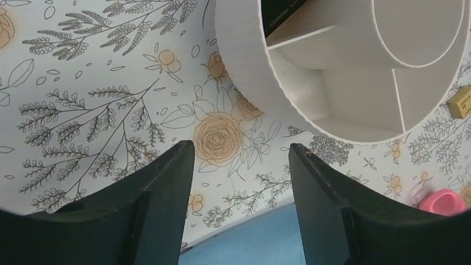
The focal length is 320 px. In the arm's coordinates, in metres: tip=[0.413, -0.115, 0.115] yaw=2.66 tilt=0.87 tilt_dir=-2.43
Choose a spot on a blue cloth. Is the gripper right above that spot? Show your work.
Blue cloth: pixel (253, 264)
Where the gripper would land: (191, 125)
Gap right in the picture ≈ 0.039 m
Gap up in the picture ≈ -0.104 m
Picture right, in the arm's axes = (cos(yaw), sin(yaw)) = (cos(2.66), sin(2.66)) = (-0.886, 0.463)
Picture up, in the arm's axes = (-sin(yaw), cos(yaw)) = (-0.463, -0.886)
Move = gap right · picture right + gap up · picture up = 0.039 · (-0.886, 0.463) + (-0.104) · (-0.463, -0.886) = (0.014, 0.110) m
Target = tip + move = (0.413, -0.115) + (0.014, 0.110) = (0.427, -0.005) m
Distance to move = √(0.014² + 0.110²) = 0.111 m
Lined up (within 0.02 m)? 0.111 ≥ 0.02, so no
